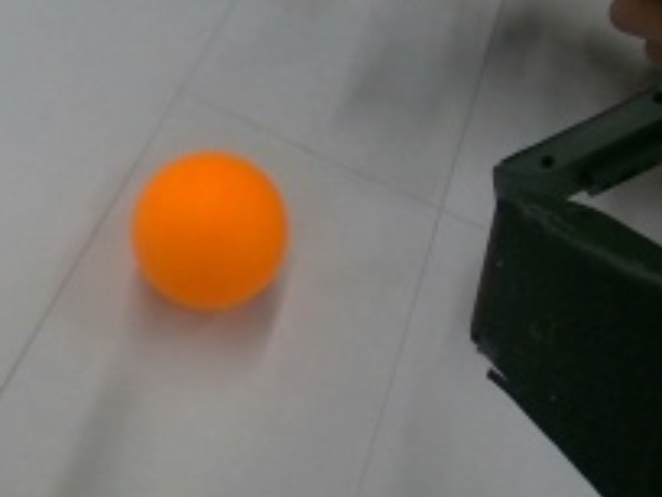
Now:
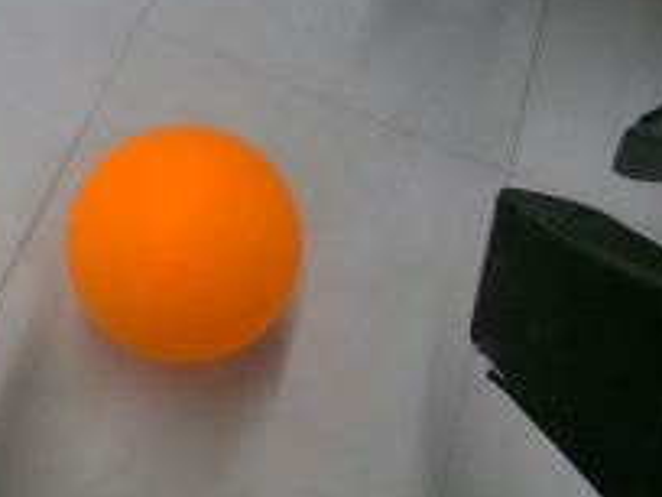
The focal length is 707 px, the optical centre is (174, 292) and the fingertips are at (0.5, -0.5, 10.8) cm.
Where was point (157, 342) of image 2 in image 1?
[190, 289]
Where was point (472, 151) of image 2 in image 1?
[414, 192]
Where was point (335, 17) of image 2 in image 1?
[320, 95]
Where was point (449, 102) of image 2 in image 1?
[399, 158]
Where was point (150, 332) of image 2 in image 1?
[187, 281]
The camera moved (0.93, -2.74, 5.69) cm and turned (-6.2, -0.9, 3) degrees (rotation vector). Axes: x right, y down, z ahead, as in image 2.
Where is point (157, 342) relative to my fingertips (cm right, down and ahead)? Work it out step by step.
Match in image 1: (190, 289)
Lens distortion: small
Without the rotation = (190, 289) rotated by (6.2, 0.9, -3) degrees = (199, 211)
Parallax in y = 211 - 342 = -131 px
Pixels from centre = 211 - 292 = -81 px
Depth = (focal length * move down - pixels from centre * move ahead) / parallax = (707 * (-2.74) - (-81) * 5.69) / (-131) = (-1937.18 - (-460.89)) / (-131) = -1476.29 / (-131) = 11.3 cm
Right of the camera = (x - centre x) * depth / focal length = (157 - 174) * 11.3 / 707 = -0.3 cm
Down from the camera = (y - centre y) * depth / focal length = (342 - 292) * 11.3 / 707 = 0.8 cm
Offset = (right, down, depth) - fingertips = (-0.3, 0.8, 11.3) - (0.5, -0.5, 10.8) = (-0.8, 1.3, 0.5) cm
Would the fingertips close on that exact spot? maybe
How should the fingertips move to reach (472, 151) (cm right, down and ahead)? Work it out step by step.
Match in image 1: (414, 192)
Lens distortion: small
Without the rotation = (414, 192) rotated by (6.2, 0.9, -3) degrees = (424, 98)
Parallax in y = 98 - 151 = -53 px
Pixels from centre = 98 - 292 = -194 px
Depth = (focal length * move down - pixels from centre * move ahead) / parallax = (707 * (-2.74) - (-194) * 5.69) / (-53) = (-1937.18 - (-1103.86)) / (-53) = -833.32 / (-53) = 15.7 cm
Right of the camera = (x - centre x) * depth / focal length = (472 - 174) * 15.7 / 707 = 6.6 cm
Down from the camera = (y - centre y) * depth / focal length = (151 - 292) * 15.7 / 707 = -3.1 cm
Offset = (right, down, depth) - fingertips = (6.6, -3.1, 15.7) - (0.5, -0.5, 10.8) = (6.1, -2.6, 4.9) cm
Would the fingertips close on that exact spot? no
